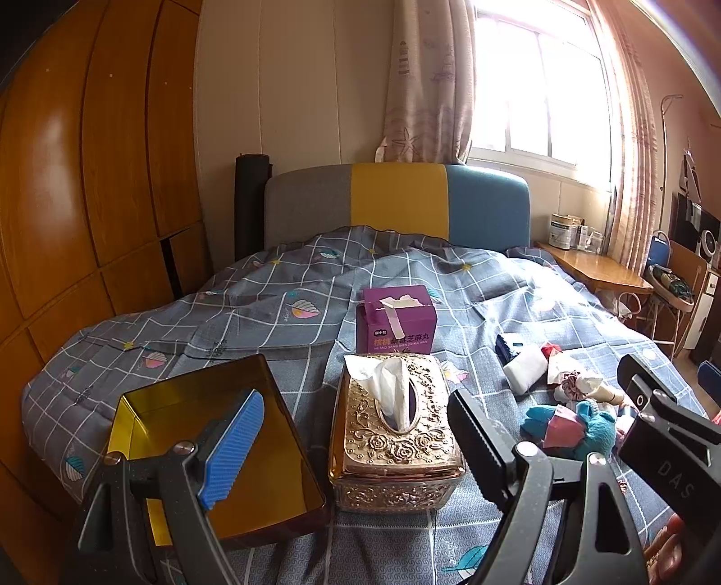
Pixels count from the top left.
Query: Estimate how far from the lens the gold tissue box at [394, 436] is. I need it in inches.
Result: Estimated at 8.8 in.
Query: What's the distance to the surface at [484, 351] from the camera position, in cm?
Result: That's 46.7 cm.
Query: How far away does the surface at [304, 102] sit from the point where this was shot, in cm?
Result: 102.8 cm, roughly.
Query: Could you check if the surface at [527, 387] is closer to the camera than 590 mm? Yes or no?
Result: yes
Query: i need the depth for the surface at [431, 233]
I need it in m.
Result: Maybe 1.007 m.
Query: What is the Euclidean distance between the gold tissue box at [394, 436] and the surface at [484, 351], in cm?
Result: Straight line: 32.1 cm.
